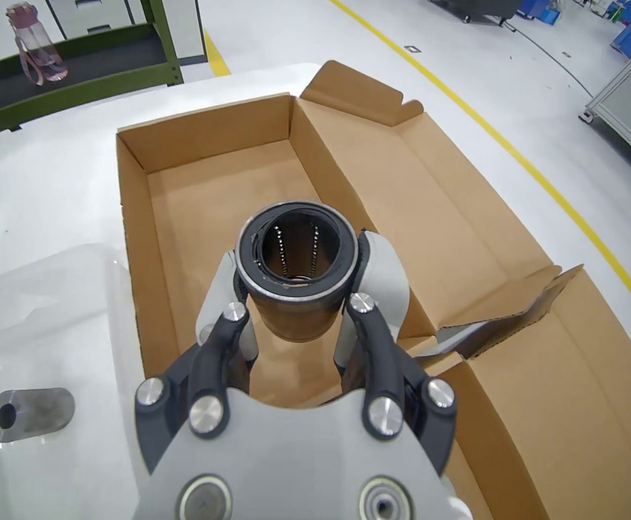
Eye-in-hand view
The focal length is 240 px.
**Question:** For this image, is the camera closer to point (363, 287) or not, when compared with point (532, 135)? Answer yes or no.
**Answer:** yes

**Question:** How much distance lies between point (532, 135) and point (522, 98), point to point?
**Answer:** Just about 22.1 inches.

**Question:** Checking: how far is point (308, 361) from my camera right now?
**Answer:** The camera is 9.3 inches from point (308, 361).

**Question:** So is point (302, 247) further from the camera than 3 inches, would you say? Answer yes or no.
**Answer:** yes

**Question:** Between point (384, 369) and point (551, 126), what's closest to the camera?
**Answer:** The nearer one is point (384, 369).

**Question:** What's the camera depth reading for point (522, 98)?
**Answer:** Point (522, 98) sits about 72.4 inches away.

